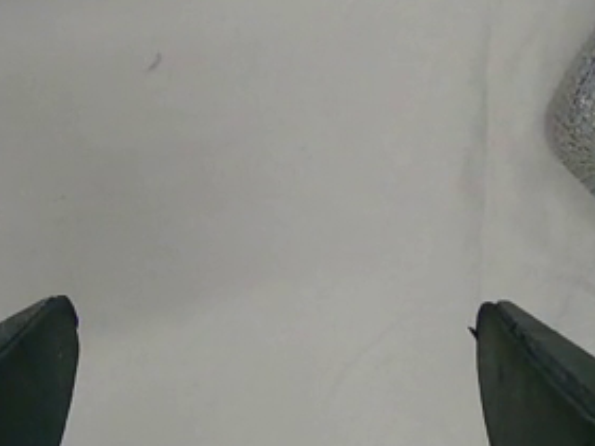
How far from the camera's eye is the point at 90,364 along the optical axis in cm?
31.5

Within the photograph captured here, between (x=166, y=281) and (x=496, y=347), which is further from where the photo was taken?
(x=166, y=281)

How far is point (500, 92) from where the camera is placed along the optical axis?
1.204 ft

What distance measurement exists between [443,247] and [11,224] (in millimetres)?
188

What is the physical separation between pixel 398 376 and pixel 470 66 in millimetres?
145

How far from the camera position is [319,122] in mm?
330

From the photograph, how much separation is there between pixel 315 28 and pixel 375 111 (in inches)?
1.74

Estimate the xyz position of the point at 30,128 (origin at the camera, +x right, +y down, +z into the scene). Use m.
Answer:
(-0.089, -0.032, 0.280)

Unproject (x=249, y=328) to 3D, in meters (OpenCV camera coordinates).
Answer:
(-0.019, 0.043, 0.343)

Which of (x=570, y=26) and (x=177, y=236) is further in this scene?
(x=570, y=26)

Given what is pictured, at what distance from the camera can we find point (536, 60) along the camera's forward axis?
0.371 m

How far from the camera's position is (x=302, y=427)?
0.371m

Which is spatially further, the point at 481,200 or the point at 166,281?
the point at 481,200

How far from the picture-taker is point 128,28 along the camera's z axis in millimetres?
285

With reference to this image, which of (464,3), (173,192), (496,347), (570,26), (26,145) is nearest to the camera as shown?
(496,347)

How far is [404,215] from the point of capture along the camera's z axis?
0.363 metres

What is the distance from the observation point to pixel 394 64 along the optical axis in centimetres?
33.8

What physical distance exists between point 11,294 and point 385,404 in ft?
0.594

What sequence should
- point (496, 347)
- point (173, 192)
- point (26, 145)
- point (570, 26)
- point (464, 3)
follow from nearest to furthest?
point (496, 347) < point (26, 145) < point (173, 192) < point (464, 3) < point (570, 26)

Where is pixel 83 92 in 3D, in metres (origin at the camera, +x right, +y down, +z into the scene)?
(-0.072, -0.044, 0.285)

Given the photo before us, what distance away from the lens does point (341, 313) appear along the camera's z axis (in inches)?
14.27

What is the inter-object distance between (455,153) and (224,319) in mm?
124

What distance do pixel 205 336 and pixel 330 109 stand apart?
0.338 ft
